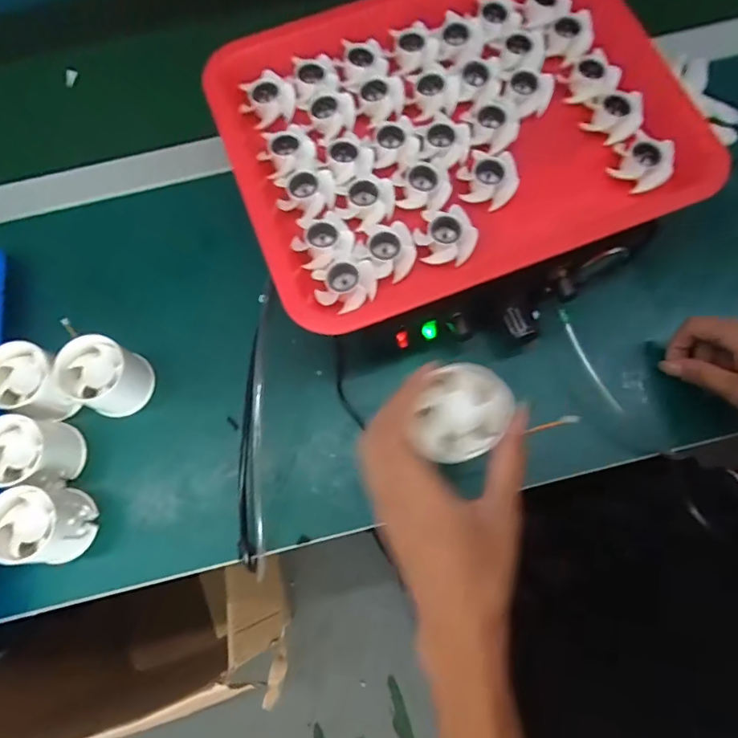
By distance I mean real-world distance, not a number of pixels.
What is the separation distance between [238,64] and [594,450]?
1.354ft

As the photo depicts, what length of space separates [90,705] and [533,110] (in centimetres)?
111.4

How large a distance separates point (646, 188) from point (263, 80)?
30.6 cm

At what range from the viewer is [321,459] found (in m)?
0.393

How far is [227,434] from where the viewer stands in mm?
402

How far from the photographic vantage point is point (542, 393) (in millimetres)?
399

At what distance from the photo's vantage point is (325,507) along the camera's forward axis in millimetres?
381

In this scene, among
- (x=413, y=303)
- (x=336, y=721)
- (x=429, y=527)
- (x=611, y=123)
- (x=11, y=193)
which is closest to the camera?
(x=429, y=527)

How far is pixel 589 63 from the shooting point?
1.314 feet

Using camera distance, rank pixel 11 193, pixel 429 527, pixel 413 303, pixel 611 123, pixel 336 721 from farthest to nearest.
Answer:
1. pixel 336 721
2. pixel 11 193
3. pixel 611 123
4. pixel 413 303
5. pixel 429 527

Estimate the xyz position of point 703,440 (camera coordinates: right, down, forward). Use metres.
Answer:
(0.265, 0.057, 0.388)

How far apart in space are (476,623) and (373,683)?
0.874m

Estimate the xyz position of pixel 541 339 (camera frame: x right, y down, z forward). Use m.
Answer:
(0.141, -0.024, 0.401)

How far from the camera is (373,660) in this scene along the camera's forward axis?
98.8 cm

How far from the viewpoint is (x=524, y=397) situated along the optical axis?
15.68 inches

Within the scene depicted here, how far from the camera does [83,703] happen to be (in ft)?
2.771

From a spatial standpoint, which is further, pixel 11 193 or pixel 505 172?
pixel 11 193

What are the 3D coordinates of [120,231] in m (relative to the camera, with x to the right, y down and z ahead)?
(-0.224, -0.123, 0.446)

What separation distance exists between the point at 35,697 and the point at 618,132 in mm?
1150

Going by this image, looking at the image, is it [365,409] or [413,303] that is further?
[365,409]

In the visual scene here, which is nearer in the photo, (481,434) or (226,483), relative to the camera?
(481,434)

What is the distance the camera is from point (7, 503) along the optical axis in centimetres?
34.2

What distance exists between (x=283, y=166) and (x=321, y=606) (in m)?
0.913
